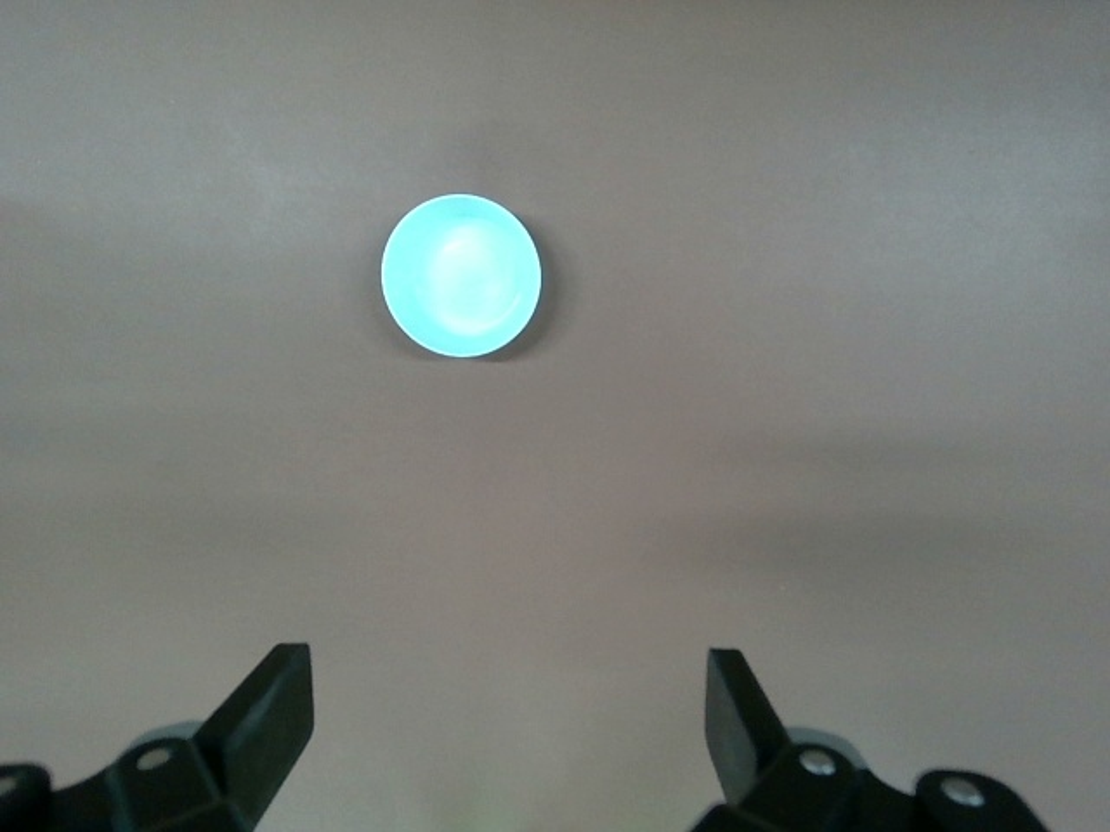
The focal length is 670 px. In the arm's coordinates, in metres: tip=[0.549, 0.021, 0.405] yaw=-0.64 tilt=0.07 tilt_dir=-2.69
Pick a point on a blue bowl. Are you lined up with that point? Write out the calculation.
Blue bowl: at (460, 260)
Where the gripper would land: (556, 405)
Gap right in the image: about -0.075 m
Gap up in the image: about 0.119 m
Image right, in the arm's axes = (cos(yaw), sin(yaw)) = (cos(-0.64), sin(-0.64)) = (0.802, -0.597)
Image up, in the arm's axes = (-sin(yaw), cos(yaw)) = (0.597, 0.802)
Move = gap right * image right + gap up * image up = -0.075 * (0.802, -0.597) + 0.119 * (0.597, 0.802) = (0.011, 0.140) m
Target = tip + move = (0.549, 0.021) + (0.011, 0.140) = (0.560, 0.161) m
Distance to move = sqrt(0.011^2 + 0.140^2) = 0.140 m
Lined up (within 0.02 m)? 0.140 >= 0.02, so no
